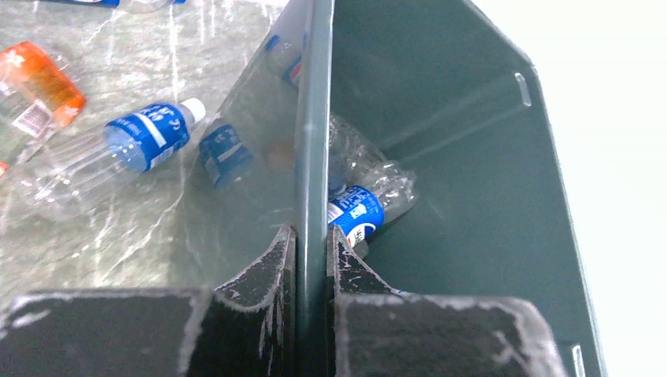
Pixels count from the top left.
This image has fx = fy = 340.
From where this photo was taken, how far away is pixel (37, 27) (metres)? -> 0.38 metres
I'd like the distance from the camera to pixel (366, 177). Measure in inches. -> 15 inches
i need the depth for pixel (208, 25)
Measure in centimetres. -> 52 centimetres
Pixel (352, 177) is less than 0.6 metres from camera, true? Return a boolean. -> True
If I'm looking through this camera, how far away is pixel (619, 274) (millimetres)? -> 512 millimetres
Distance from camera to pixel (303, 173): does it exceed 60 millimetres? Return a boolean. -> True
